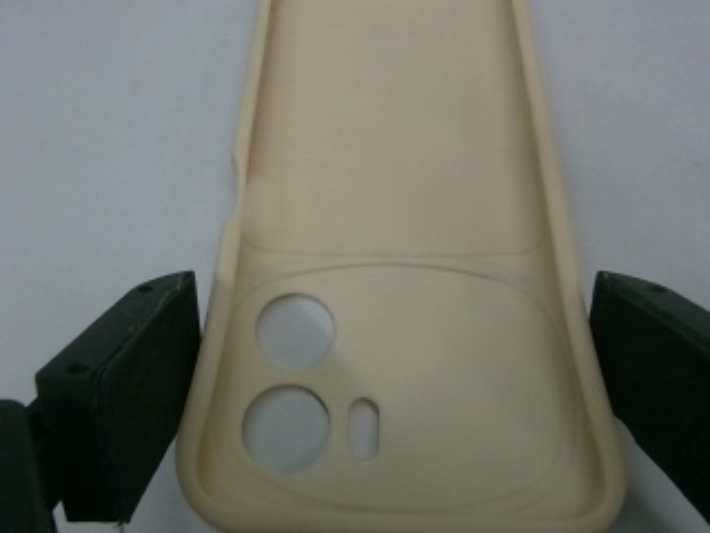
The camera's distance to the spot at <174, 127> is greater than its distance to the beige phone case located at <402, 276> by 40mm.
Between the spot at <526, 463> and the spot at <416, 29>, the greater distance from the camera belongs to the spot at <416, 29>.
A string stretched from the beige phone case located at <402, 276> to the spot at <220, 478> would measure 51mm.
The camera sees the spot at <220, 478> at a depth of 83mm.
